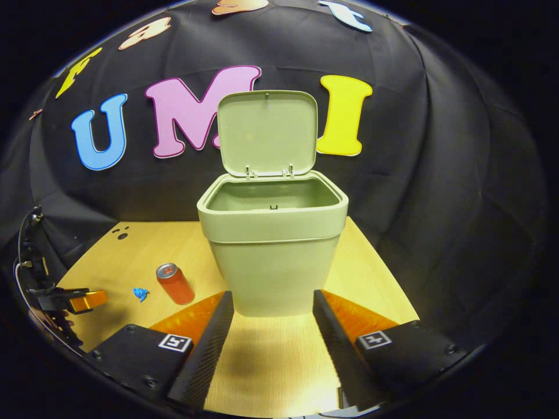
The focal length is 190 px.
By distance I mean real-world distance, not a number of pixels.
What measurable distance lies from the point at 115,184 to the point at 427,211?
120.5 centimetres

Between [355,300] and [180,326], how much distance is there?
41.2 cm

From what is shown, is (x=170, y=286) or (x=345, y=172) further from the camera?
(x=345, y=172)

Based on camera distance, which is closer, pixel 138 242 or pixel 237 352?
pixel 237 352

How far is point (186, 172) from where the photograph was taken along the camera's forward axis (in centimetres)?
54.9

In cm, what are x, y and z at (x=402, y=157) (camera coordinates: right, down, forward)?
(45.0, -21.8, 54.7)

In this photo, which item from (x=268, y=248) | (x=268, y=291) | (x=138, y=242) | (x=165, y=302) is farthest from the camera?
(x=138, y=242)

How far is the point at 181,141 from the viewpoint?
47.4 centimetres

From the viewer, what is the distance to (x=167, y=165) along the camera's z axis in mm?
520

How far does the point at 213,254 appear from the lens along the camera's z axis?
25.5 centimetres

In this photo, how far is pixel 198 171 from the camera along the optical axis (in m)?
0.553

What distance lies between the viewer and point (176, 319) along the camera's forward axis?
0.269 feet

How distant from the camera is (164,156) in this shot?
49.3cm

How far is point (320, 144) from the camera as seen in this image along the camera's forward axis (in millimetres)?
522

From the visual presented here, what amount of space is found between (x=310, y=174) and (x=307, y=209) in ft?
0.614

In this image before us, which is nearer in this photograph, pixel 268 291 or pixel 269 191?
pixel 268 291

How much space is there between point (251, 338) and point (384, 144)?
2.374ft

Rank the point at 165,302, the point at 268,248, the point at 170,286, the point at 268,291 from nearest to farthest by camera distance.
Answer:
the point at 268,248, the point at 268,291, the point at 170,286, the point at 165,302

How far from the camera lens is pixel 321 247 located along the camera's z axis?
24.4cm

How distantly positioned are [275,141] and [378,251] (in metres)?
0.733

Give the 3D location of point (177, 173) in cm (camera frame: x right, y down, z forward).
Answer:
(-34.0, -14.0, 54.7)

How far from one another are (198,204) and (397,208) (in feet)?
2.392

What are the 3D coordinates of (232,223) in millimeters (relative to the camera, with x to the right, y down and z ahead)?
(-55, 18, 213)
